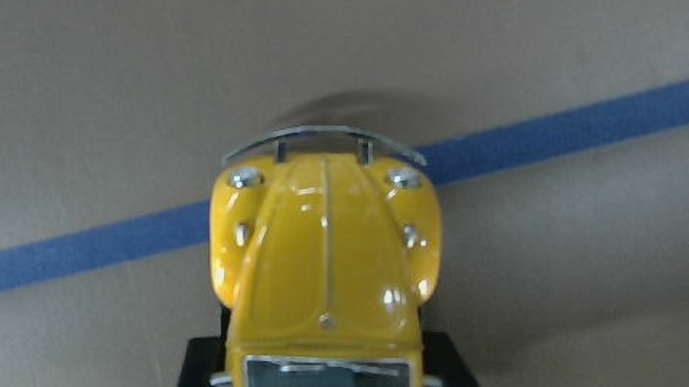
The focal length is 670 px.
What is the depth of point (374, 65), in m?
0.161
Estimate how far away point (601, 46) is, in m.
0.157
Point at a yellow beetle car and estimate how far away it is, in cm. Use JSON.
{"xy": [325, 230], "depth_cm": 12.9}
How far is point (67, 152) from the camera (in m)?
0.168
